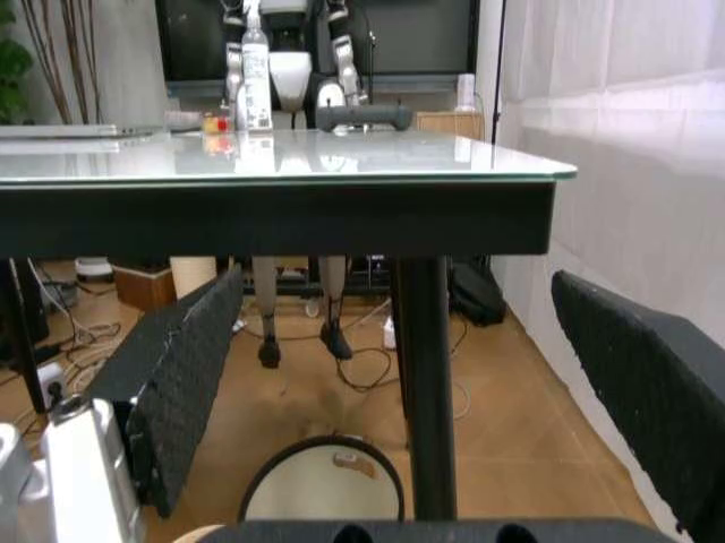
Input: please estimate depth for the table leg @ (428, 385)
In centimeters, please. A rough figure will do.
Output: 35 cm
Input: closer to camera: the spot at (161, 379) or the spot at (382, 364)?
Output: The spot at (161, 379)
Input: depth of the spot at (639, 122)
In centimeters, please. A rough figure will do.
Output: 93 cm
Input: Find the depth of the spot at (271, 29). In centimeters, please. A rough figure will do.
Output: 104 cm
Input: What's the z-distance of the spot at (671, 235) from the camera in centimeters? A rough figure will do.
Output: 84 cm
